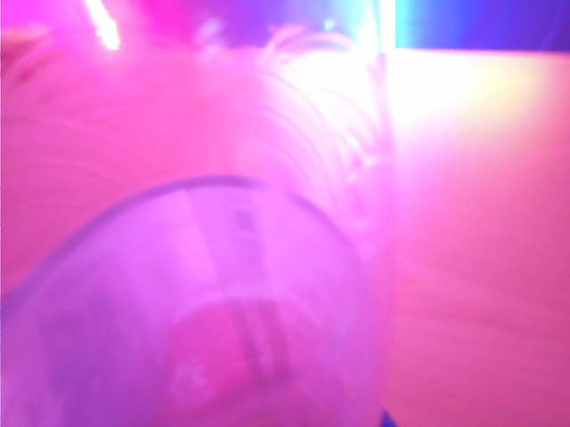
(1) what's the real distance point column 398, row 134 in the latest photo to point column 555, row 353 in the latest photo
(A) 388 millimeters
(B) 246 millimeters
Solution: B
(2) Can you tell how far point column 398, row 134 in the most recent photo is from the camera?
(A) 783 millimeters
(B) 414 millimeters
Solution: B
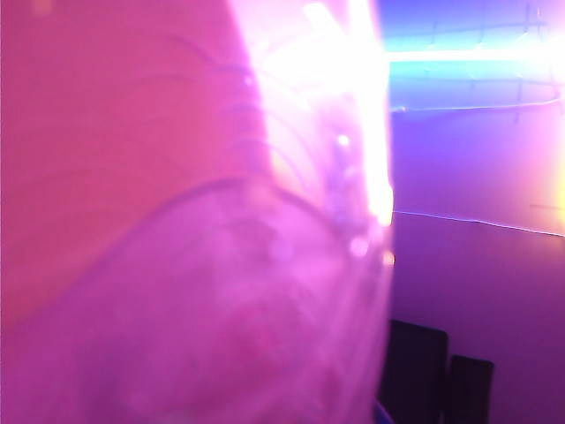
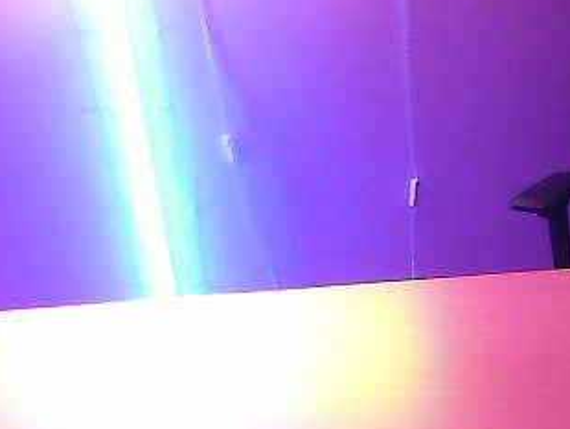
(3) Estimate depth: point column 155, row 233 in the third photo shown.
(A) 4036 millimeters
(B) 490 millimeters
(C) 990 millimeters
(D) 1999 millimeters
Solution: D
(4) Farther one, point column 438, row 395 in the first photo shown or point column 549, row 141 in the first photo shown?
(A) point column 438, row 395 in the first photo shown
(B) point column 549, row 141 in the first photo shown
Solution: B
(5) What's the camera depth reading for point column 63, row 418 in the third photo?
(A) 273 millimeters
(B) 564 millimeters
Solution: B
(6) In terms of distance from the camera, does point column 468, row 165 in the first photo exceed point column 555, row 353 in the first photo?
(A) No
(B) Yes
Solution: B
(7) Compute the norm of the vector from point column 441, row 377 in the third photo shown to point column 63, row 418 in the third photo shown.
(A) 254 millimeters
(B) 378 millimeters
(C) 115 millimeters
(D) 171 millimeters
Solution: A
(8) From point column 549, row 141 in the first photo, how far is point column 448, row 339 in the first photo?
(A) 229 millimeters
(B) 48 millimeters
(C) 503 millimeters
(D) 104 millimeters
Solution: A
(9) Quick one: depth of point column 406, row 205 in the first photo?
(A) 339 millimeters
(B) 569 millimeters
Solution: A
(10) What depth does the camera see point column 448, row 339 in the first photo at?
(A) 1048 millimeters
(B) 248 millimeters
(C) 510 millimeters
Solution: B
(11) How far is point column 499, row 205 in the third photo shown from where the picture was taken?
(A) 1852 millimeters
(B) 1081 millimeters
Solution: A
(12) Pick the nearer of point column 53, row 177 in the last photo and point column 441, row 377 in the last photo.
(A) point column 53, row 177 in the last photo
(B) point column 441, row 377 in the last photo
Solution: B
